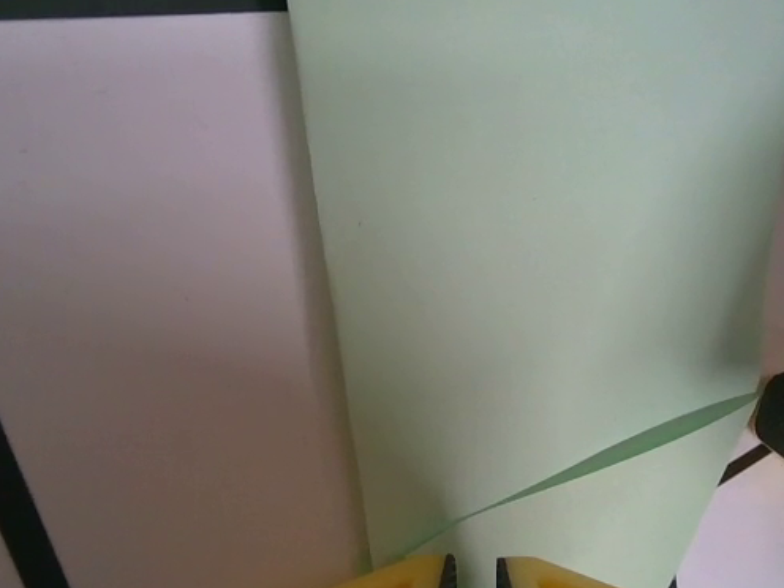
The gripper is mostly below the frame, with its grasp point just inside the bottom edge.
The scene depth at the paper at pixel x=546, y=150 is 4.1 inches.
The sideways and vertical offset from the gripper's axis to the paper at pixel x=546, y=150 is 0.4 inches to the right and 2.2 inches up.
